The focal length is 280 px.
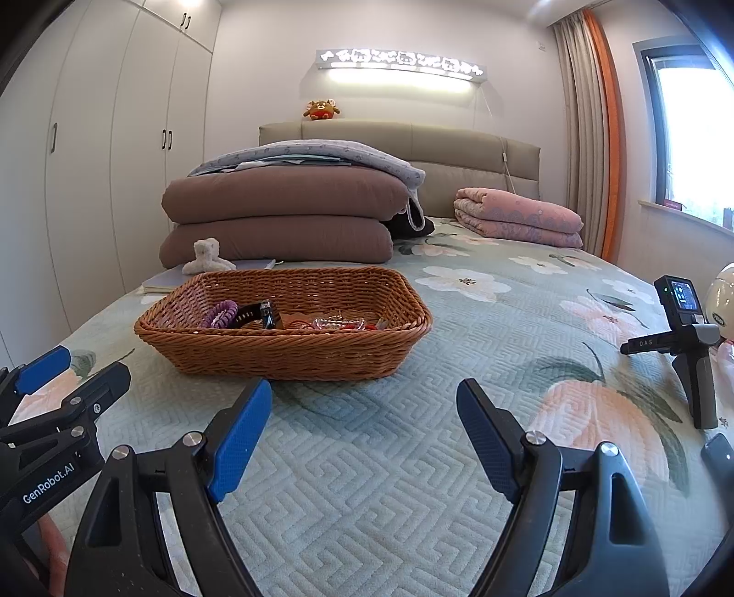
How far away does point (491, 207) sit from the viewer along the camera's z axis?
1105mm

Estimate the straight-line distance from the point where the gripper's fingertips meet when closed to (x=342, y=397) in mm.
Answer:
120

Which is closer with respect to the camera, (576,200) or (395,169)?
(395,169)

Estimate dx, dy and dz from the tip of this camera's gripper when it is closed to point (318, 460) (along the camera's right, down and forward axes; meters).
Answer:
(-0.034, 0.071, 0.044)

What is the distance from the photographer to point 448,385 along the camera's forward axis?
25.4 cm

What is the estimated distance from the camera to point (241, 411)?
8.6 cm

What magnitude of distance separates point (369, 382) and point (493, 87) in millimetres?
2254

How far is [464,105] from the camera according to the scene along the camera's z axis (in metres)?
1.526

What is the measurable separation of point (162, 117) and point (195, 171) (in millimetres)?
1054

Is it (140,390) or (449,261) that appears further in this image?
(449,261)

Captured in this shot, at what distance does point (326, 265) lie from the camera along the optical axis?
62.4cm

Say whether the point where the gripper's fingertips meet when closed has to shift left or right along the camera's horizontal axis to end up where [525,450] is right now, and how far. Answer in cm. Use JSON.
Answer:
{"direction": "right", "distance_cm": 4.5}

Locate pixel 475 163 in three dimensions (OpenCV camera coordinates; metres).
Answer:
(0.700, -0.913, 1.543)

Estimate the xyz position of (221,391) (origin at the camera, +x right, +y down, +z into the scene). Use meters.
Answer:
(-0.135, 0.080, 0.230)

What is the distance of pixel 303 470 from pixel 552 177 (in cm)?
242.7

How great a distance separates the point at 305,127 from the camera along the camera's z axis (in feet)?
4.768

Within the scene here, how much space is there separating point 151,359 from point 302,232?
0.435m

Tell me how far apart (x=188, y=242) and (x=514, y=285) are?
0.761 metres

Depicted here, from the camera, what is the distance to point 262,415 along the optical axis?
100mm

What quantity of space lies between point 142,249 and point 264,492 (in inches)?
61.68

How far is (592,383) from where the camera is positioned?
0.770 feet

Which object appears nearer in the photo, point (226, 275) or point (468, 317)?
point (226, 275)

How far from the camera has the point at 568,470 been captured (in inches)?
2.18

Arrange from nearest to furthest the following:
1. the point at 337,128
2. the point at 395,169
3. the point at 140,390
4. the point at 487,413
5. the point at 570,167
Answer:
the point at 487,413 < the point at 140,390 < the point at 395,169 < the point at 337,128 < the point at 570,167

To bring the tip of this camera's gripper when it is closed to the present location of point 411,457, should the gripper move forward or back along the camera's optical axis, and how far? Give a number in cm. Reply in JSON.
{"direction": "forward", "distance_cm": 4.9}

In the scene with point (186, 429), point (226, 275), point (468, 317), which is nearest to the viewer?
point (186, 429)

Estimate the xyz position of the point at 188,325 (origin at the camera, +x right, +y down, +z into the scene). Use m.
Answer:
(-0.216, 0.024, 0.296)
